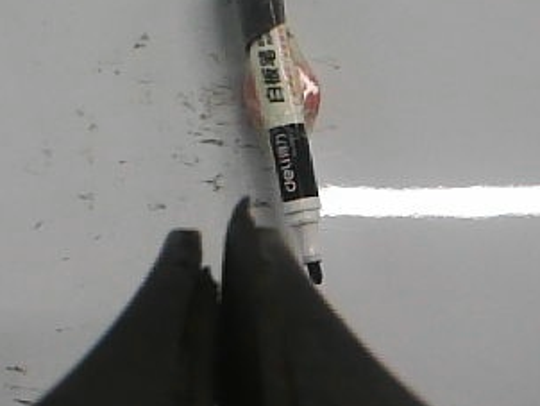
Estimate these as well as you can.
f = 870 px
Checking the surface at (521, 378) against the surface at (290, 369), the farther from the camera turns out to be the surface at (521, 378).
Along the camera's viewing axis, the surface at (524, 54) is 357 millimeters out.
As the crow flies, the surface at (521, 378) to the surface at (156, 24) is 197 millimeters.
